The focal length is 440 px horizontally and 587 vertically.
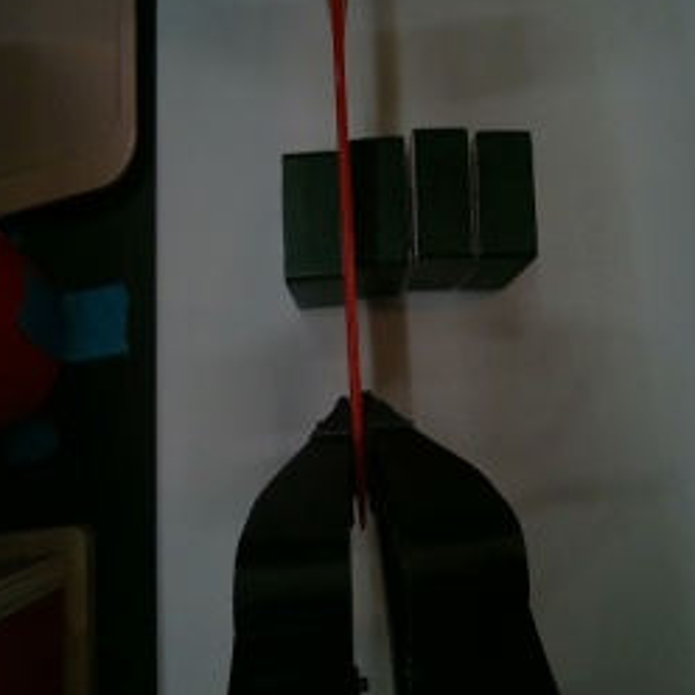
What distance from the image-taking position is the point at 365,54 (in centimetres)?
19.9

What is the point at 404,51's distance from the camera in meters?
0.199

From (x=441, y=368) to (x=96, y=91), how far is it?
0.183m

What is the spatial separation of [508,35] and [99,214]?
19.4cm

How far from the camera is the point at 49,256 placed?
19.2 centimetres

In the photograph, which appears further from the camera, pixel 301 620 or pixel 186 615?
pixel 186 615

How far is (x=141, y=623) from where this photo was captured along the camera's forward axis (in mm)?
175

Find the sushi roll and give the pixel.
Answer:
(382, 211)

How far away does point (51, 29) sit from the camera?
8.07 inches

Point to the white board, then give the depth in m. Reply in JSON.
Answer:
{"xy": [589, 407], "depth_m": 0.181}

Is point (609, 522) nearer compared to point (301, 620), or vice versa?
point (301, 620)

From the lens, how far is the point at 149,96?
0.200m

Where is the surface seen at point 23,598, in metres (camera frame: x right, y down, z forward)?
(-0.110, 0.064, 0.147)

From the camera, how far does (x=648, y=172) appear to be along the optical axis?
19.1cm

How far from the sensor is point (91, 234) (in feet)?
0.632

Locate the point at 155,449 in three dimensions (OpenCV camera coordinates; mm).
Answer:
(-80, 32, 182)

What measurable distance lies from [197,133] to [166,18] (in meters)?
0.047

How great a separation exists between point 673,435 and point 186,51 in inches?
9.72
